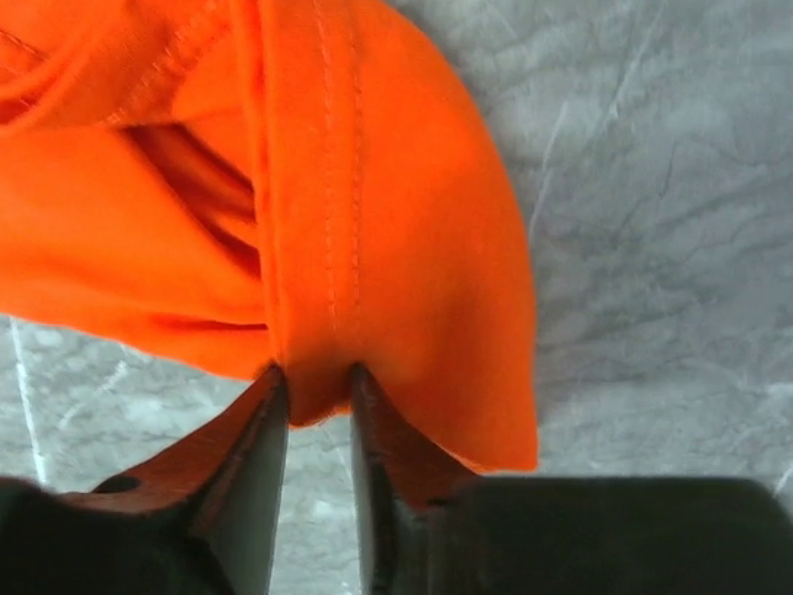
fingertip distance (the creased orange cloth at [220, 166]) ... 6 centimetres
